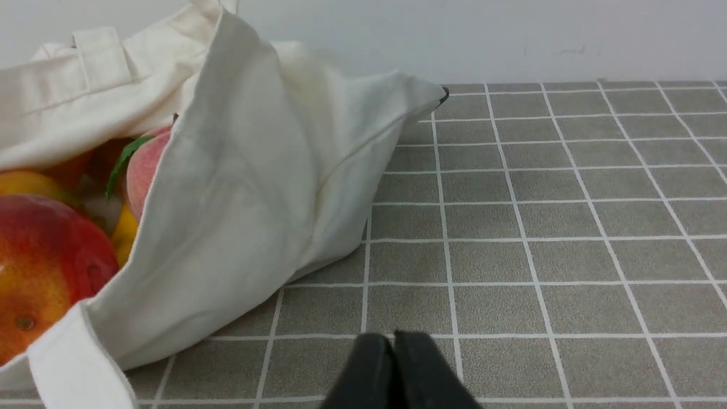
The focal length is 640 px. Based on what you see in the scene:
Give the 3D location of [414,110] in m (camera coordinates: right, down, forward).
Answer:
(0.030, -0.055, 0.375)

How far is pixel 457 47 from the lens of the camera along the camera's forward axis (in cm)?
56.2

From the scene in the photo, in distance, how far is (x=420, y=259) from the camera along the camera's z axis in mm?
390

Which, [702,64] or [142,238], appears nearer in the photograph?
[142,238]

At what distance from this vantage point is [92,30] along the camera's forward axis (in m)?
0.393

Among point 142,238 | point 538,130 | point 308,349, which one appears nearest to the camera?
point 142,238

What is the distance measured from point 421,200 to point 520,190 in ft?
0.229

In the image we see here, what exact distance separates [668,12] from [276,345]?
0.424m

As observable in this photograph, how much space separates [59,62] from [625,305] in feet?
1.153

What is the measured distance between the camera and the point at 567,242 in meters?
0.399

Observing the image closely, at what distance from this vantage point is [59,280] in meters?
0.266

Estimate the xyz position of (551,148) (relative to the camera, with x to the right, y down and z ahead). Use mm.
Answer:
(143, -42, 489)

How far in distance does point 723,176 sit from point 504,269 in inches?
7.49

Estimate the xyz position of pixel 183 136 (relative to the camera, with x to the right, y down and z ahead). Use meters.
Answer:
(-0.073, -0.027, 0.259)

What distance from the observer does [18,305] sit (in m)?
0.262

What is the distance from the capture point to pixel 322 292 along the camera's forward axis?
36.9 centimetres

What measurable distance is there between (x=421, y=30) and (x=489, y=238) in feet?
0.748

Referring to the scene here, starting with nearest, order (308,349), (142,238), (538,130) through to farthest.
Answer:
(142,238) < (308,349) < (538,130)

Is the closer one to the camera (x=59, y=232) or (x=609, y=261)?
(x=59, y=232)

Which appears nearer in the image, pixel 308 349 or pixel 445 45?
pixel 308 349

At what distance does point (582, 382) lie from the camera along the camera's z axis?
0.371 ft

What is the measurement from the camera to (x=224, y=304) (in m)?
0.306

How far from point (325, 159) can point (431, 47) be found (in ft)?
0.849
